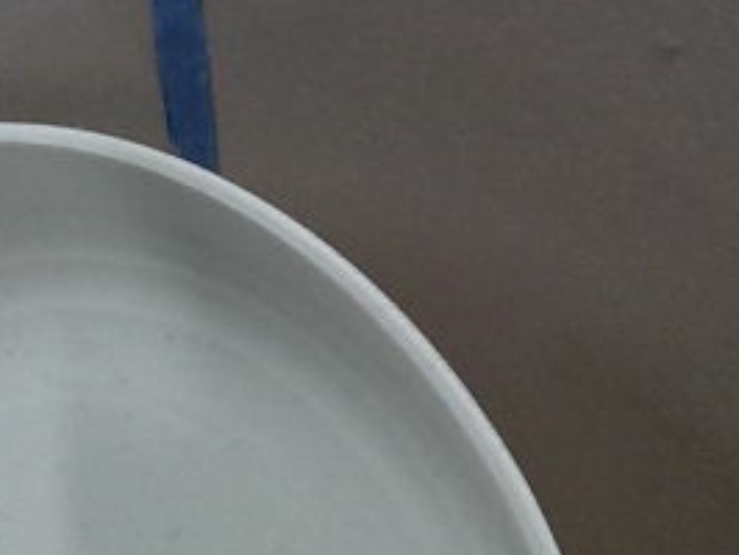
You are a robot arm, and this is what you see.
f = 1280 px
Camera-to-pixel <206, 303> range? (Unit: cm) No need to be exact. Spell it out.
twenty centimetres

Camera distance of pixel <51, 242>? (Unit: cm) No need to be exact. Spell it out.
twenty-one centimetres

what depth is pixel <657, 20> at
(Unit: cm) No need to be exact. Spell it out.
eighteen centimetres

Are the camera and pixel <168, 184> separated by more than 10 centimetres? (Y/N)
Y

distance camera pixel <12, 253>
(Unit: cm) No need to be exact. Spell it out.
twenty-one centimetres

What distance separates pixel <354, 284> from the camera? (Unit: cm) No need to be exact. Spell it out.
seventeen centimetres

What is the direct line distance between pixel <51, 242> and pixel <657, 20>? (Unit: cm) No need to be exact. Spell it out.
ten centimetres

